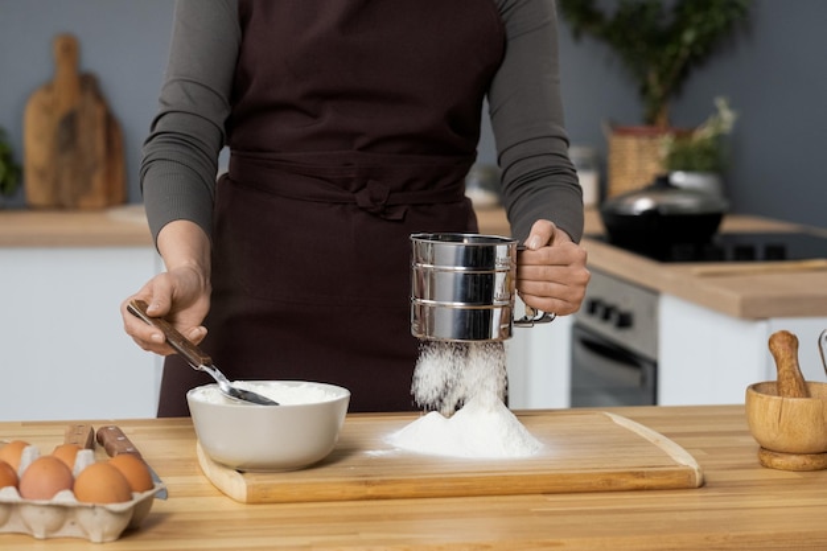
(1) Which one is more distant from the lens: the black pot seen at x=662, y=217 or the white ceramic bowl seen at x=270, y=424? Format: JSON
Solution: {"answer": "black pot"}
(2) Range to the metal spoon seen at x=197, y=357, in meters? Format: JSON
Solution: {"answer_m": 2.1}
